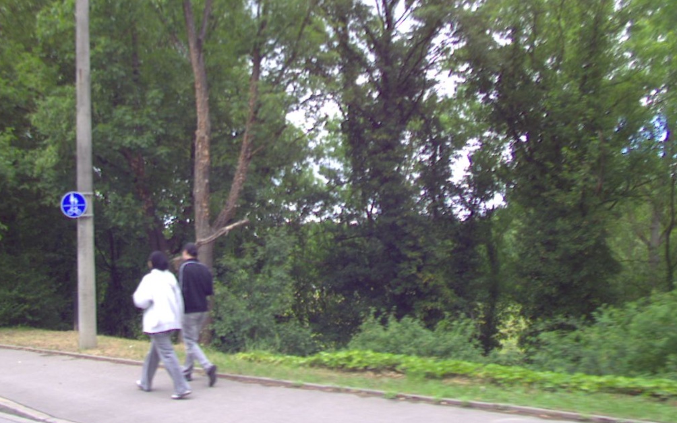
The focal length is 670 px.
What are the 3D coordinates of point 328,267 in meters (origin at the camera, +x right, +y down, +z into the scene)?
(-0.40, 1.95, 24.09)

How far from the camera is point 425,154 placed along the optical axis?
25007 millimetres

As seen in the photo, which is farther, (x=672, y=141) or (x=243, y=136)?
(x=672, y=141)

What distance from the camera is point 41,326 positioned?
15.6 metres

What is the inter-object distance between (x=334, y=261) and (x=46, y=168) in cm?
1240

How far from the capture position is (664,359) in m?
10.1

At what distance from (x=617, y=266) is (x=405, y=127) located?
8.20 m

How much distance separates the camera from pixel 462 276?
27.8 m

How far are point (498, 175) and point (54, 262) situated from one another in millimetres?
18481

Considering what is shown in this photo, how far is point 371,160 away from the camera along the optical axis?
20.8 m

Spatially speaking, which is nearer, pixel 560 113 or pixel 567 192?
pixel 560 113

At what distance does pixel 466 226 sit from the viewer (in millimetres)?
28138

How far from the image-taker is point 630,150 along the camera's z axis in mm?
22495

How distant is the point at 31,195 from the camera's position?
14511mm

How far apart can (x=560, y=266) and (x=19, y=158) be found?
16.0 m

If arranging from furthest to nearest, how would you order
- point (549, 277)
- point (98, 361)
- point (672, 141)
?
point (672, 141), point (549, 277), point (98, 361)

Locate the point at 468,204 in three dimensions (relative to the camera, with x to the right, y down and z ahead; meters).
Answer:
(5.37, -0.22, 29.23)

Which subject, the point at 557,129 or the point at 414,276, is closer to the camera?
the point at 414,276

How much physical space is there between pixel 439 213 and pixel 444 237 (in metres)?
0.82

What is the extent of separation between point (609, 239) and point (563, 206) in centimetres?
163

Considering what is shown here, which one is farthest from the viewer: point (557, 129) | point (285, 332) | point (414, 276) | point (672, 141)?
point (672, 141)

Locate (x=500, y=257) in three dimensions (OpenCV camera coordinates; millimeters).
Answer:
(7350, 2099, 31949)

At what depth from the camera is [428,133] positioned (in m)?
25.1
